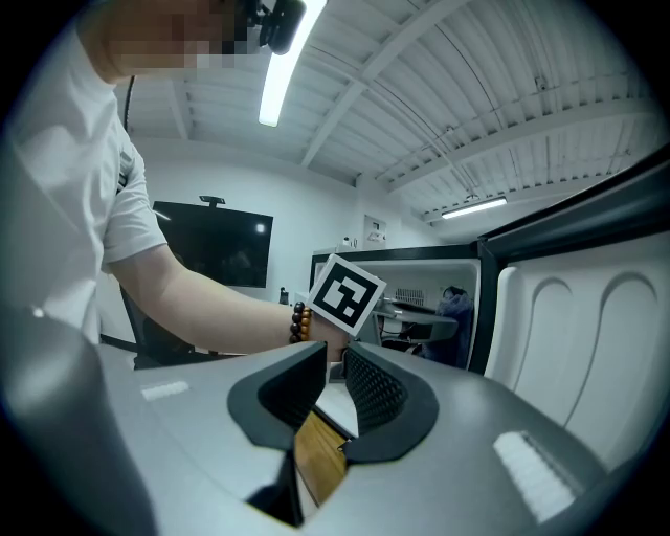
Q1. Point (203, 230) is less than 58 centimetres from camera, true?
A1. No

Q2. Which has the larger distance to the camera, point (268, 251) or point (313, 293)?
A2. point (268, 251)

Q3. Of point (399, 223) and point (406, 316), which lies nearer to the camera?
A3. point (406, 316)

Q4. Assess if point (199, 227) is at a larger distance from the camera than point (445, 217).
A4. No

